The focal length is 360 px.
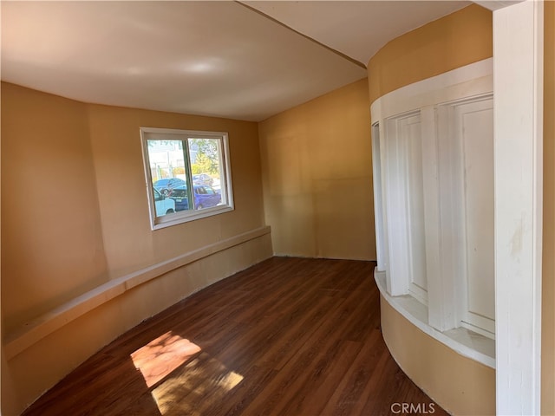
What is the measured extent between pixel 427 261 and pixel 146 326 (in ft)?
8.88

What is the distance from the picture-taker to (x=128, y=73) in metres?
2.75

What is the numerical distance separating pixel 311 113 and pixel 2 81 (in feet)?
12.5

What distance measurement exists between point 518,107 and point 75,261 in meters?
3.16

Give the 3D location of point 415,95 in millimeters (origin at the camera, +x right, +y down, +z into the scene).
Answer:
(815, -662, 2133)

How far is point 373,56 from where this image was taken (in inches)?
108

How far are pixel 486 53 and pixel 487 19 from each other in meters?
0.15

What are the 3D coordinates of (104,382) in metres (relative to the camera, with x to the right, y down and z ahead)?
(-1.25, 1.26, 2.62)

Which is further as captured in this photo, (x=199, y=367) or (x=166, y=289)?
(x=166, y=289)

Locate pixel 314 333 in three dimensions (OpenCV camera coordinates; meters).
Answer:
(0.32, 1.09, 3.16)

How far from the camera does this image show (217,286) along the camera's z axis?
4.66 metres

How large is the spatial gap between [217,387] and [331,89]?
4.02m

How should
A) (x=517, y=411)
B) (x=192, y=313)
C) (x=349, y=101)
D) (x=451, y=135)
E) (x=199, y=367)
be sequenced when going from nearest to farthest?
(x=517, y=411) → (x=451, y=135) → (x=199, y=367) → (x=192, y=313) → (x=349, y=101)

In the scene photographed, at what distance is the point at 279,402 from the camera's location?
2262 millimetres

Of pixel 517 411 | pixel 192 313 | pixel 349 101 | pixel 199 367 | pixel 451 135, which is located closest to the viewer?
pixel 517 411

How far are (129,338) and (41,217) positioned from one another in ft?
4.41

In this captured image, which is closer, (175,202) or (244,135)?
(175,202)

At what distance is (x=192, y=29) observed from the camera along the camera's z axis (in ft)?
7.46

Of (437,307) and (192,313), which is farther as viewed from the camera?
(192,313)

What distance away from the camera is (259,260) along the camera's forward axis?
5.72m

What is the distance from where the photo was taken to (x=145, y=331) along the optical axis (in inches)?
135

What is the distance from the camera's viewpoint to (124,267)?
3551mm

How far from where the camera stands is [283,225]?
5.90 m
